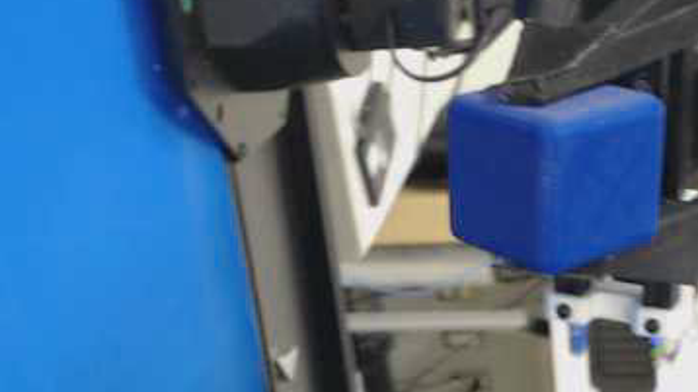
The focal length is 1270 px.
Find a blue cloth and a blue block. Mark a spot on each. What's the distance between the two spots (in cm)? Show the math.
Blue cloth: pixel (8, 248), depth ~ 57.7 cm
Blue block: pixel (554, 186), depth ~ 29.9 cm
Offset in the image plane ~ 21.4 cm
Depth offset = 57.7 - 29.9 = 27.8 cm
Distance = sqrt(offset in the image plane**2 + depth offset**2) = sqrt(21.4**2 + 27.8**2) = 35.1 cm
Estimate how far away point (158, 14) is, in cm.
70.0
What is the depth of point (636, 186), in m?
0.315
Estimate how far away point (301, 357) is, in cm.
92.7
